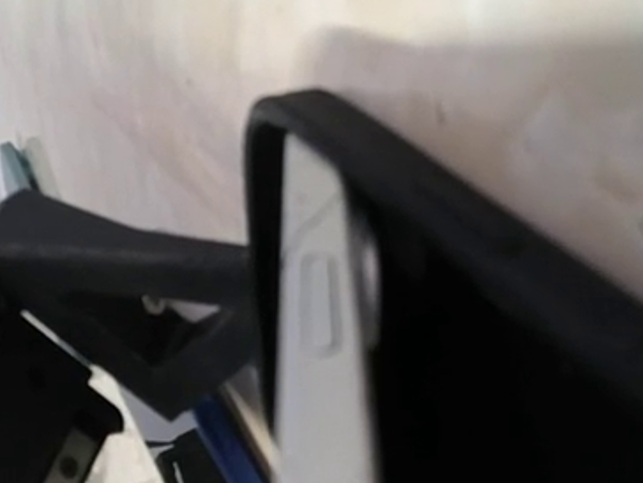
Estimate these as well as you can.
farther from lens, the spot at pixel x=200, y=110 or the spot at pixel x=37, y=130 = the spot at pixel x=37, y=130
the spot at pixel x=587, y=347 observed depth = 8.1cm
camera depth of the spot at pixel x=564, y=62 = 9.4cm
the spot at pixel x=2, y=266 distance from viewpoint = 18.8cm
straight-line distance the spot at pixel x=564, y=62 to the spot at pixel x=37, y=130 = 38.6cm
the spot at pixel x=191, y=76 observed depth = 20.3cm
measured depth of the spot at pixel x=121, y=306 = 20.6cm
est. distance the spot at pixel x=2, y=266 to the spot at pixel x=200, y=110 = 5.6cm
